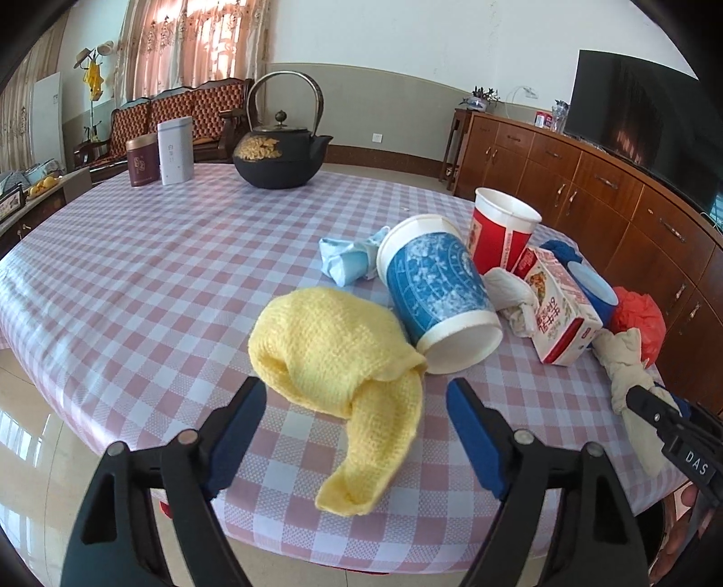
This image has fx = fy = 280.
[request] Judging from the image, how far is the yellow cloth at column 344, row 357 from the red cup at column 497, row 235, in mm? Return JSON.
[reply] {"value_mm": 187}
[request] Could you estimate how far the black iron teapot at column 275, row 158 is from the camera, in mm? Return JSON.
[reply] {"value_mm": 334}
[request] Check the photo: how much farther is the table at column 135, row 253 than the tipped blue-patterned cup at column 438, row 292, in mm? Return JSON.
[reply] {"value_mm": 84}
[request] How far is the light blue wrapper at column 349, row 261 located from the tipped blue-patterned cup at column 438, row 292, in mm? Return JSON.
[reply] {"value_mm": 76}
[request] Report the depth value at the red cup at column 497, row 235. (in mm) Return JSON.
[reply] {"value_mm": 214}
